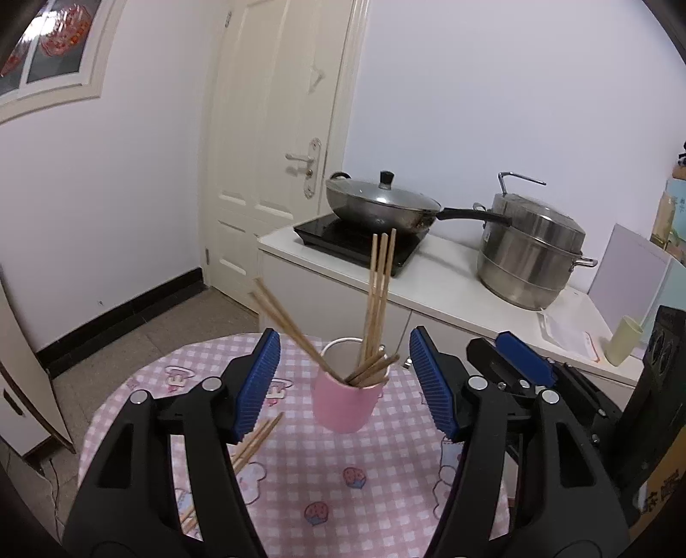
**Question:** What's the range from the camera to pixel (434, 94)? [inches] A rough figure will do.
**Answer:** 29

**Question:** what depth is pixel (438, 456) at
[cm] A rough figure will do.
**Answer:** 27

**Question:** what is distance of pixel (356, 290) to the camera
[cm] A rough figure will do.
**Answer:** 55

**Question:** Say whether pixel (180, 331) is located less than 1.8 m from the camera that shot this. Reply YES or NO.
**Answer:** YES

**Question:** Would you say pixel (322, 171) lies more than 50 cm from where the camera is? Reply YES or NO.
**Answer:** YES

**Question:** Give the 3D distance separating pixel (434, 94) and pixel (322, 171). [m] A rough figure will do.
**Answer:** 0.54

